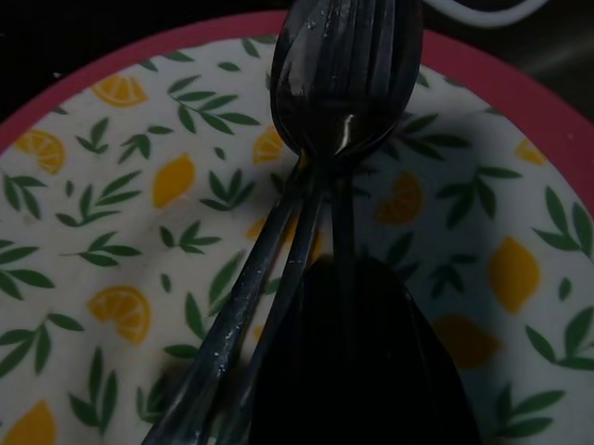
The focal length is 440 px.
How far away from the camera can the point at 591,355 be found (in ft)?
0.352

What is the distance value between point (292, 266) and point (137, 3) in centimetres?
16.6

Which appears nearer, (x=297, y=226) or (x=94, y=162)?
(x=297, y=226)

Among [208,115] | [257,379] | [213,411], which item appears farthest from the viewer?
[208,115]

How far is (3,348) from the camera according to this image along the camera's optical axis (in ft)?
0.404

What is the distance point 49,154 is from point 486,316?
14.6 cm

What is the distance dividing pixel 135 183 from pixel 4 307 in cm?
5.2

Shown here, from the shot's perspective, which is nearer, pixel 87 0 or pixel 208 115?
pixel 208 115

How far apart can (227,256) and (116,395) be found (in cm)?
4.7

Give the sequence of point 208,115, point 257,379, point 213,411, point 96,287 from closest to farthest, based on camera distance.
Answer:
point 257,379 → point 213,411 → point 96,287 → point 208,115

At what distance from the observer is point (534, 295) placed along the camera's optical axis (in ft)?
0.381

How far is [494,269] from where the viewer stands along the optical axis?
0.121 metres

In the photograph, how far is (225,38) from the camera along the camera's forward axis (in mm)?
160

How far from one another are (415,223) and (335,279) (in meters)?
0.045

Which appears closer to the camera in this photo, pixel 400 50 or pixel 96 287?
pixel 400 50

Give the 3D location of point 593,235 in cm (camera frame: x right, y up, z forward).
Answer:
(8.1, -0.4, 11.7)

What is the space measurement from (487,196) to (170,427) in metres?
0.106

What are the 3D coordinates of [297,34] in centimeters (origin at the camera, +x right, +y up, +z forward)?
(0.0, 4.9, 11.3)

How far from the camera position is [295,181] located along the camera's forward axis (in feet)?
0.399

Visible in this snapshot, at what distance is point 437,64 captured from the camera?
146 millimetres

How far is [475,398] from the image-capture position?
0.109m

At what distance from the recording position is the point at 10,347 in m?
0.123

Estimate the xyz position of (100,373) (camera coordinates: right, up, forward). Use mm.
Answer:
(-53, -41, 120)
